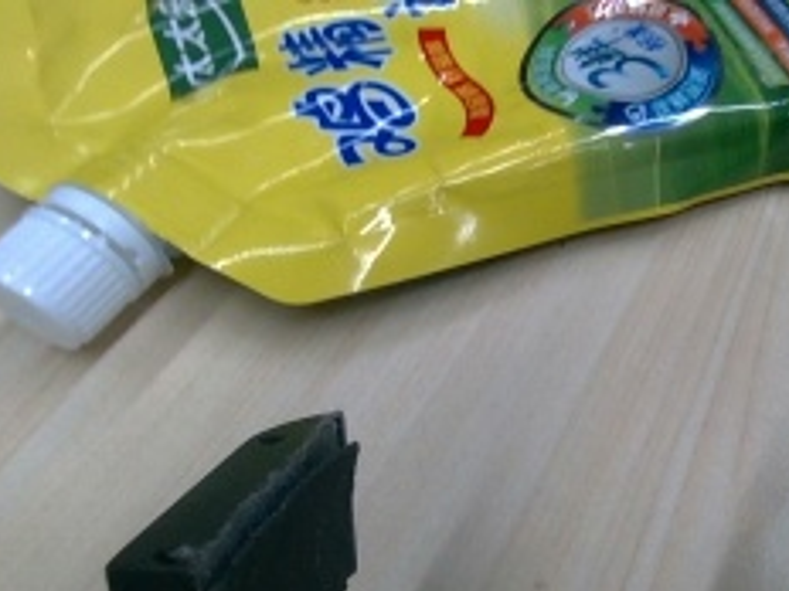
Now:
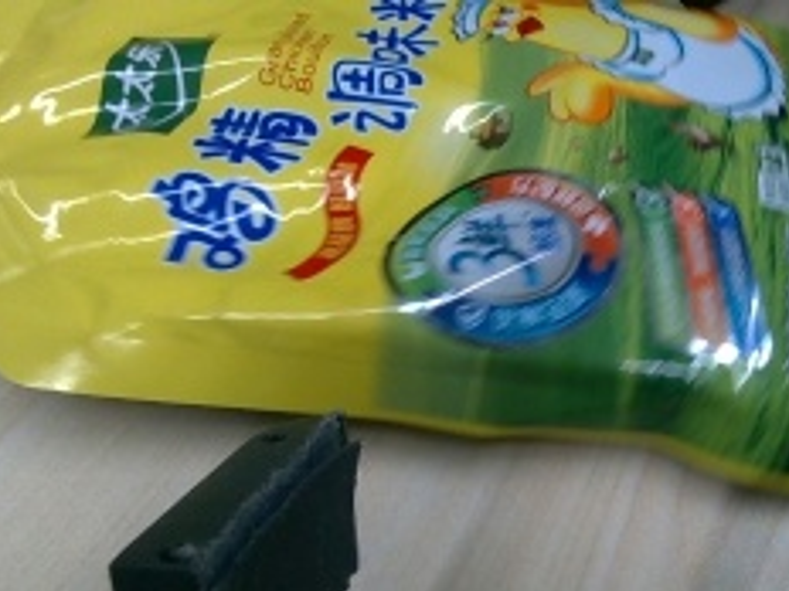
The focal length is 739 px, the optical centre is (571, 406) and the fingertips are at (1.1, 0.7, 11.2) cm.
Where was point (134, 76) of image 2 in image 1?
[182, 29]
